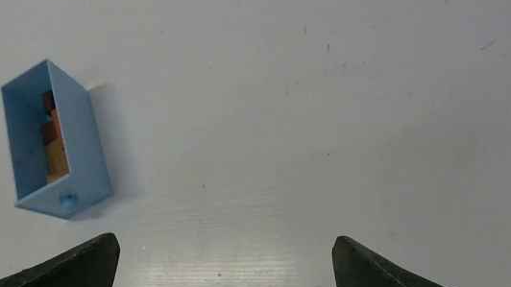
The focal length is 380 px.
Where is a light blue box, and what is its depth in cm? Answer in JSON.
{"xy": [81, 189], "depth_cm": 40.9}
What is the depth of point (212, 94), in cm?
43.4
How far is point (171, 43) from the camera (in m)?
0.47
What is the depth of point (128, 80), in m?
0.48
